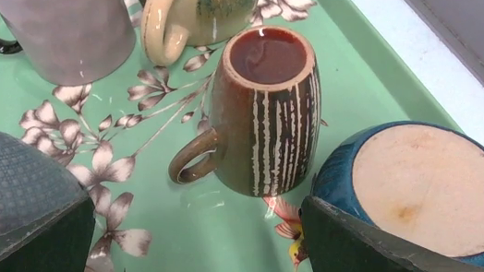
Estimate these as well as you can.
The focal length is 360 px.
After swapping the positions of the blue mug at (417,186) and the brown striped mug at (264,117) in an editor, which side of the brown striped mug at (264,117) is the blue mug at (417,186) on, left or right? -> left
To line the brown striped mug at (264,117) up vertically with the blue mug at (417,186) in the picture, must the brown striped mug at (264,117) slide to the right? -> yes
To make 'the blue mug at (417,186) is ___ the camera than the lilac mug at (60,6)' false, which would you put in the blank, closer to or farther from? -> farther from
Sharing only one half of the picture, right or left, which half would mostly leave out the lilac mug at (60,6)? -> right
Which of the brown striped mug at (264,117) or the lilac mug at (60,6) would a wiper moving upward from the image's bottom border reach sooner? -> the brown striped mug
